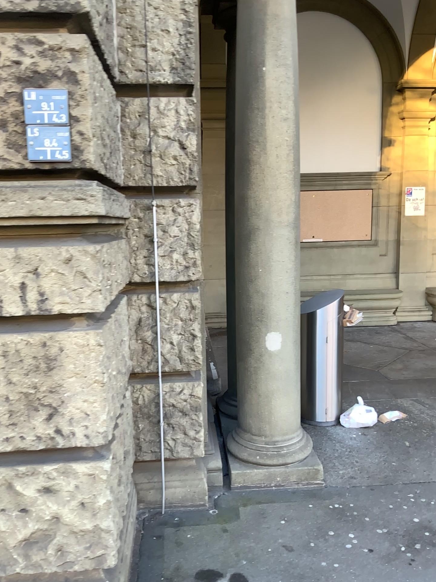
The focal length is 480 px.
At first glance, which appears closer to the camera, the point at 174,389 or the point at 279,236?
the point at 174,389

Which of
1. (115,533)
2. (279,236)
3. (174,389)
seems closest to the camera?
(115,533)

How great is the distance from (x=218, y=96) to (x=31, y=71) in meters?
2.24

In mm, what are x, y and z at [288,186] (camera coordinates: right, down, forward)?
(420, -621, 2866)

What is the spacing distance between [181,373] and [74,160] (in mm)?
1404

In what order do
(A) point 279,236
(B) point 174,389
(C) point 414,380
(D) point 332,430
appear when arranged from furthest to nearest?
(C) point 414,380, (D) point 332,430, (A) point 279,236, (B) point 174,389

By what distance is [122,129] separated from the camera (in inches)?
94.2

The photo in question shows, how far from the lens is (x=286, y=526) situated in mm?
2591

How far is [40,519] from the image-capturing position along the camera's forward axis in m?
1.86

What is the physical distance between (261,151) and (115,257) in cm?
134

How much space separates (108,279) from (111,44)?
3.80 ft

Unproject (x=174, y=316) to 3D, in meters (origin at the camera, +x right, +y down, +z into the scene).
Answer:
(-0.23, 0.14, 2.63)

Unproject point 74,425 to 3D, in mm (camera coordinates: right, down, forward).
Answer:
(-534, 501, 1808)

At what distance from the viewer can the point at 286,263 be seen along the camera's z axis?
2.92 metres

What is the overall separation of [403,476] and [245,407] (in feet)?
3.51

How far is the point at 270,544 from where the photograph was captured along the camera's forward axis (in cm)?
246

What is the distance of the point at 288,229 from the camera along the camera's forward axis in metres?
2.90

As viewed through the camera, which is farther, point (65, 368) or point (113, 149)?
point (113, 149)

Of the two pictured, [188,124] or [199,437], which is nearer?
[188,124]

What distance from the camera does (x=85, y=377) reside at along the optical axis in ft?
5.84

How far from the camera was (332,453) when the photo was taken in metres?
3.37

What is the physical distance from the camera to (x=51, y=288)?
1712 mm

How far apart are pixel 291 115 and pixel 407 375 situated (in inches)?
119
